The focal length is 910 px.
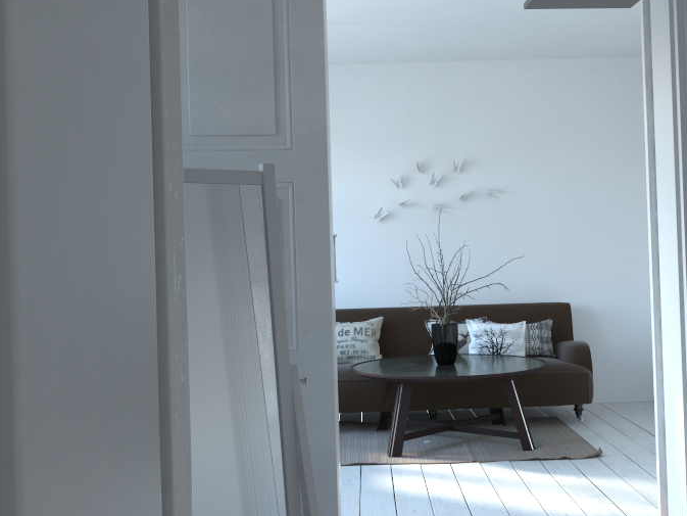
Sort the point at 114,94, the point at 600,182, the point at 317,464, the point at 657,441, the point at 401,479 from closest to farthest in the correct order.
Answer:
1. the point at 114,94
2. the point at 317,464
3. the point at 657,441
4. the point at 401,479
5. the point at 600,182

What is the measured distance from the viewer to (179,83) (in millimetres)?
606

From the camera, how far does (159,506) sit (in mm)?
524

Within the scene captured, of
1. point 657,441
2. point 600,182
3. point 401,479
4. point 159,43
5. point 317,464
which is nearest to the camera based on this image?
point 159,43

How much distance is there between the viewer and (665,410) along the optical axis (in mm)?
3508

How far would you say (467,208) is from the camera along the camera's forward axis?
24.0 feet

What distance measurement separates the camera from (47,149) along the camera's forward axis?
35 cm

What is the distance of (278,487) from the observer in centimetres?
259

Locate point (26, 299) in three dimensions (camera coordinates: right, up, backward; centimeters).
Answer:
(-11, -1, -33)

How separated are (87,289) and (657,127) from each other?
11.1 ft

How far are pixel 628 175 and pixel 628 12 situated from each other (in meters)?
1.67

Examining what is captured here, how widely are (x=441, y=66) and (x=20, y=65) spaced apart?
7199 millimetres

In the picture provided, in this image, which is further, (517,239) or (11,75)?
(517,239)

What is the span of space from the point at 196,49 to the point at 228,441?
4.68 feet

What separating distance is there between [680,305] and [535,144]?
13.6 feet

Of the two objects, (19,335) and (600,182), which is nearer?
(19,335)

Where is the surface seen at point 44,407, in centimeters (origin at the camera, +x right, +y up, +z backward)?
(-11, -6, -34)

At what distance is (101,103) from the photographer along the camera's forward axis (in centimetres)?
43

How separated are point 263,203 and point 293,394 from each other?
1.85 ft

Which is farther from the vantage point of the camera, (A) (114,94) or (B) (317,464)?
(B) (317,464)

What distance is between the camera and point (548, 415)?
6.80m

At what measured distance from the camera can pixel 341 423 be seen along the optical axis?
263 inches

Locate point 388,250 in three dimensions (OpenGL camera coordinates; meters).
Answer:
(0.36, 0.06, -7.31)
